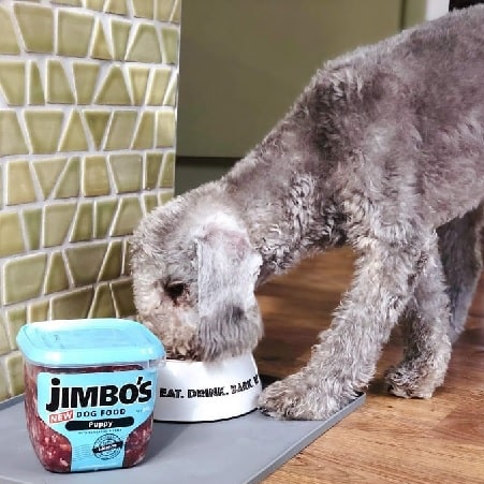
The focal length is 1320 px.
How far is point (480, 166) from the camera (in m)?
1.419
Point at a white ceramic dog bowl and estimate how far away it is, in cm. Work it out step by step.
Pixel: (206, 390)
Opposite edges: (156, 397), (260, 382)
Size in the image = √((260 − 156)² + (397 − 382)²) = 105 px
Physical size ≈ 10.4 cm
Depth = focal length × physical size ÷ size in the image = 1320 × 10.4 ÷ 105 = 130.7 cm
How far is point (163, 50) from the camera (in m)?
1.506
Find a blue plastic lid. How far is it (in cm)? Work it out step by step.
Pixel: (88, 342)
Opposite edges: (17, 341), (162, 345)
Size in the image = √((162 − 17)² + (345 − 341)²) = 145 px
Physical size ≈ 12.8 cm
Depth = focal length × physical size ÷ size in the image = 1320 × 12.8 ÷ 145 = 116.5 cm
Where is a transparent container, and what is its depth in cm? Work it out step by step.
Pixel: (89, 392)
Opposite edges: (89, 469), (90, 319)
Size in the image = √((90 − 89)² + (469 − 319)²) = 150 px
Physical size ≈ 13.1 cm
Depth = focal length × physical size ÷ size in the image = 1320 × 13.1 ÷ 150 = 115.3 cm
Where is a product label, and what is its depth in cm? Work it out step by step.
Pixel: (96, 412)
Opposite edges: (41, 418), (154, 404)
Size in the image = √((154 − 41)² + (418 − 404)²) = 114 px
Physical size ≈ 9.8 cm
Depth = focal length × physical size ÷ size in the image = 1320 × 9.8 ÷ 114 = 113.5 cm
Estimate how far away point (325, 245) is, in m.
1.385
